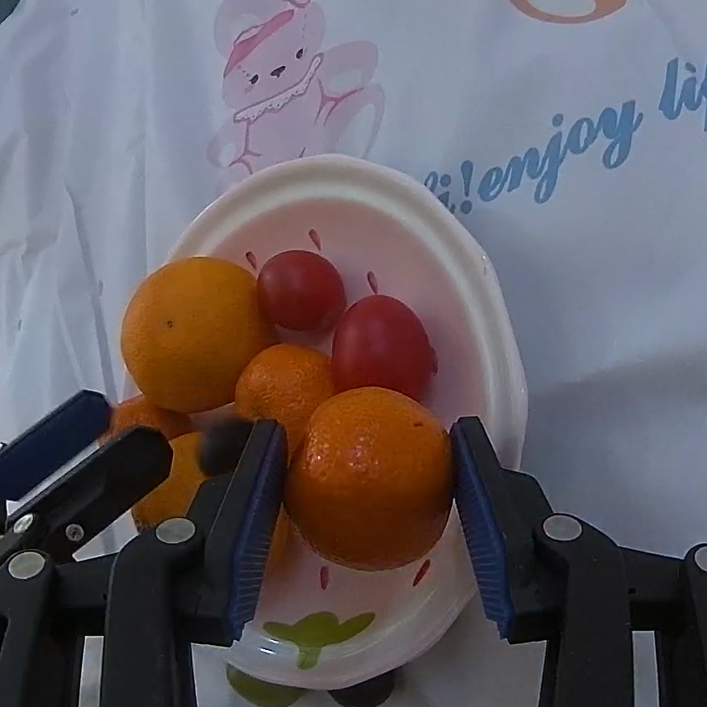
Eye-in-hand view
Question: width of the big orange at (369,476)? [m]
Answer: about 0.036 m

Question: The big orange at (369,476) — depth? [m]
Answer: about 0.101 m

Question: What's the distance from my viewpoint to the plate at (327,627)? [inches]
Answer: about 6.1 in

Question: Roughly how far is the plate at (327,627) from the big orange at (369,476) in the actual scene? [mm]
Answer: about 96 mm

